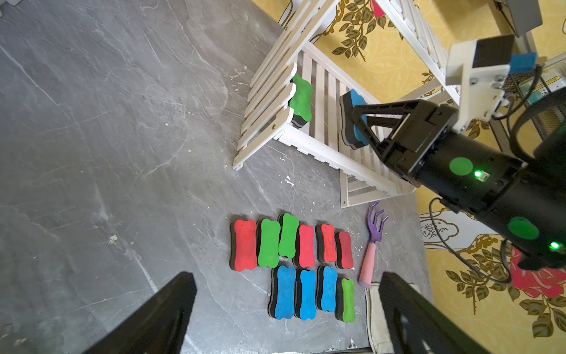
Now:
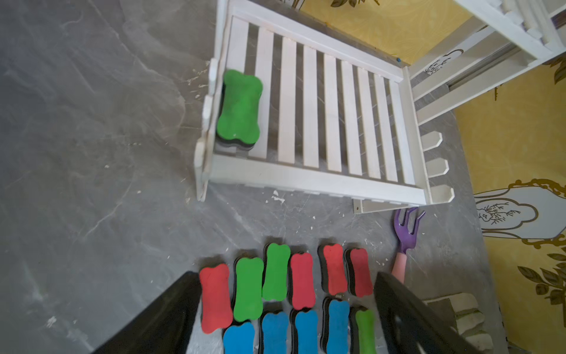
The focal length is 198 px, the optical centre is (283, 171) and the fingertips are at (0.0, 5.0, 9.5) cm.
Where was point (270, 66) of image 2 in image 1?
[310, 79]
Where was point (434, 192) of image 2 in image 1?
[402, 186]
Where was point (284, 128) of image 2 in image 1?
[318, 120]
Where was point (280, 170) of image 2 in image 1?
[319, 144]
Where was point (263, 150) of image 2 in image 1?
[307, 131]
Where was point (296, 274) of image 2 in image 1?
[303, 240]
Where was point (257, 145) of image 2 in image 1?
[304, 126]
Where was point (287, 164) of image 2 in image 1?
[322, 143]
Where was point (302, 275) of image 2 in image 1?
[307, 242]
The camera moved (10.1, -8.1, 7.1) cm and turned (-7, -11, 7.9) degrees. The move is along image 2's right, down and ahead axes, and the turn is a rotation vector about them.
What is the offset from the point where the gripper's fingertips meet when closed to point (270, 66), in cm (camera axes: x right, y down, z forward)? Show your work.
Same point in image 1: (310, 79)
Lens distortion: small
With the camera's turn undone = (310, 79) rotated by (7, 11, -7.9) degrees = (337, 37)
Shift in x = 337 - 270 = 67 px
Pixels from centre = 337 - 283 = 54 px
Depth = (focal length * move right - pixels from centre * move ahead) / shift = (198 * 10.1 - 54 * 7.1) / 67 = (1999.8 - 383.4) / 67 = 1616.4 / 67 = 24.1 cm
Right of the camera ~ -1.7 cm
Down from the camera ~ -12.1 cm
Offset = (right, down, depth) - fingertips = (-1.7, -12.1, 24.1) - (0.0, 5.0, 9.5) = (-1.7, -17.1, 14.6) cm
Between the fingers? no
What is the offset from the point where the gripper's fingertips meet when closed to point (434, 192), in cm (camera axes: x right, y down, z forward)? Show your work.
Same point in image 1: (402, 186)
Lens distortion: small
With the camera's turn undone = (402, 186) rotated by (7, 11, -7.9) degrees = (461, 140)
Shift in y = 140 - 192 = -52 px
Pixels from centre = 140 - 171 = -31 px
Depth = (focal length * move down - pixels from centre * move ahead) / shift = (198 * (-8.1) - (-31) * 7.1) / (-52) = (-1603.8 - (-220.1)) / (-52) = -1383.7 / (-52) = 26.6 cm
Right of the camera ~ 20.3 cm
Down from the camera ~ 2.6 cm
Offset = (right, down, depth) - fingertips = (20.3, 2.6, 26.6) - (0.0, 5.0, 9.5) = (20.3, -2.4, 17.1) cm
Between the fingers? no
